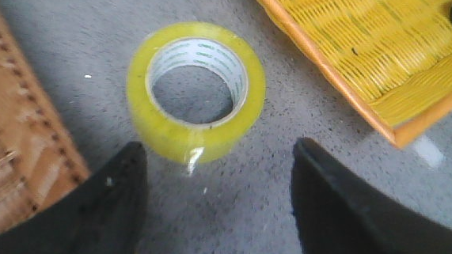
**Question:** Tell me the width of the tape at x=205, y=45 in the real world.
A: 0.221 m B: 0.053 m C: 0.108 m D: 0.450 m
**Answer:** C: 0.108 m

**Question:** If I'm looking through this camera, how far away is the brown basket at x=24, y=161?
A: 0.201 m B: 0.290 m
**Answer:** B: 0.290 m

